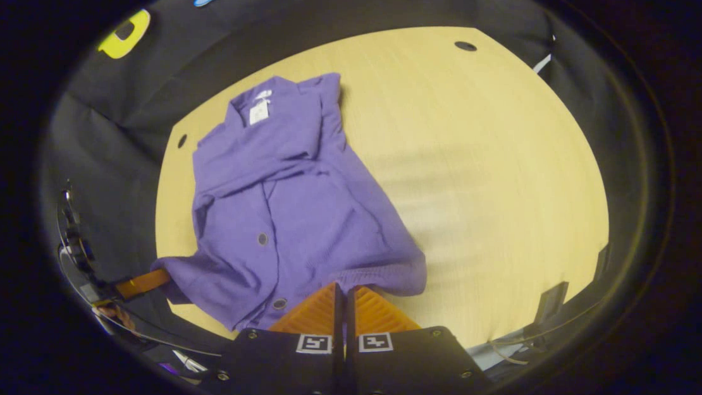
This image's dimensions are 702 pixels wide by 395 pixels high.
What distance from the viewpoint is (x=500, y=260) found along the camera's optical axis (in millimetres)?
202

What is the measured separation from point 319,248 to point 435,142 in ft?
0.774

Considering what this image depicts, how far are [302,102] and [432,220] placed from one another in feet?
1.037

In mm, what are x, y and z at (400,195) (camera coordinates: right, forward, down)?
(65, 265, -3)

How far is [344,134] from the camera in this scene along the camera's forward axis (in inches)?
11.98

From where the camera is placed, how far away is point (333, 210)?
27.3 cm

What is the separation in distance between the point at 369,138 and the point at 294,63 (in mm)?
382

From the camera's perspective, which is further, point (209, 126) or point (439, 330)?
point (209, 126)

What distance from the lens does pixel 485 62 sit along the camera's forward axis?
27.5cm

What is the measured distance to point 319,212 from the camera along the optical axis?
0.280 m

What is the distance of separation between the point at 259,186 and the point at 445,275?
0.315 m

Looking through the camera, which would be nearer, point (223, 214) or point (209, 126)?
point (223, 214)

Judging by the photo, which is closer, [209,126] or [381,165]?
[381,165]

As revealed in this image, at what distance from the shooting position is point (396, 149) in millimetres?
284

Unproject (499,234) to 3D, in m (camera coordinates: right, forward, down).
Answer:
(0.195, 0.212, 0.056)

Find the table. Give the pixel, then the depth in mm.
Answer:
(493, 162), 236 mm

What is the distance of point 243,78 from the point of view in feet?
1.601

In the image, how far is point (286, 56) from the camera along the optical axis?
17.44 inches
